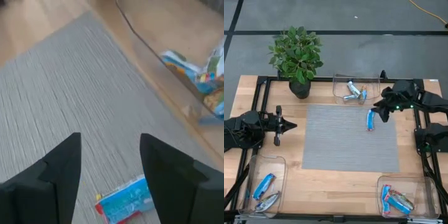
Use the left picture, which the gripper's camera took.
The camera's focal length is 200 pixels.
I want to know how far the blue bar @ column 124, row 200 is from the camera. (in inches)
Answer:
Approximately 8.9 in
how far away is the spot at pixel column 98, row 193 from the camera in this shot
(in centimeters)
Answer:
Approximately 25.3 cm
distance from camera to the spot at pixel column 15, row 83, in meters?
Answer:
Approximately 0.373 m
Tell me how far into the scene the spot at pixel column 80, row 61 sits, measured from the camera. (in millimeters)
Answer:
Approximately 360 mm
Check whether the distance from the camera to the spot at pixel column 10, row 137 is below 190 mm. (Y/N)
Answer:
N
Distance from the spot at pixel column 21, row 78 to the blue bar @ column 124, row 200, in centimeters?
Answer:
Approximately 29.0 cm
